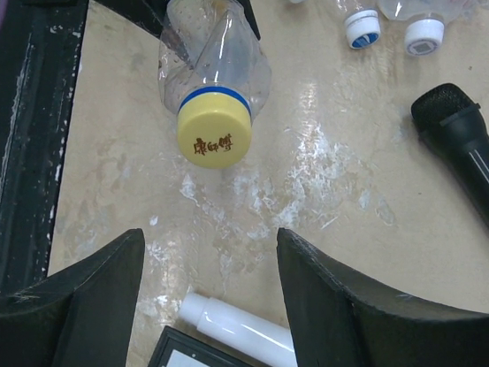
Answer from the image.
1. Suppose the black microphone gets packed so it sits right over the yellow cap located at x=215, y=117. In the photo, does the black microphone move left or right?
left
2. If the camera had to face away from the black microphone, which way would it rotate, left or right?
left
3. If both were identical tools, which would look smaller to this wrist camera, the black microphone or the yellow cap located at x=215, y=117?
the black microphone
